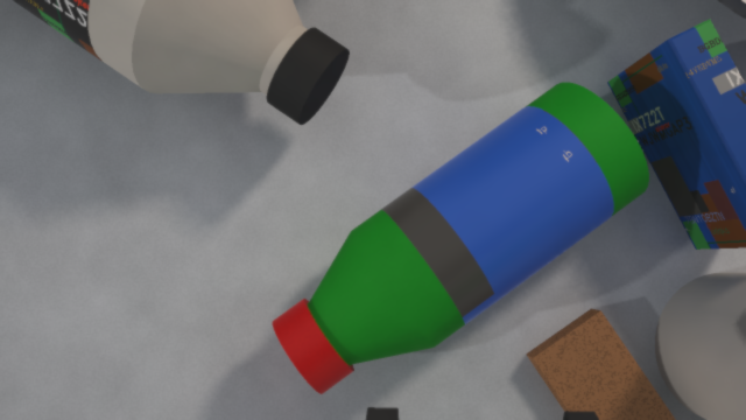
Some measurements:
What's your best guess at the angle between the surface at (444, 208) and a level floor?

30 deg

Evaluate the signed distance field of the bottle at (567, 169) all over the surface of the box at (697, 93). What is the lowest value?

2.2 cm

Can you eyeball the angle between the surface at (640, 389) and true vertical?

90 deg

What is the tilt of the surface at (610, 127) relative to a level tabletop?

5 deg

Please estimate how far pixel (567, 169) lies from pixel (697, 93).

5.0 cm

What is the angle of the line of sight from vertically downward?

5 deg

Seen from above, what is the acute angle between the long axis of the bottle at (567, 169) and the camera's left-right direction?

36 deg

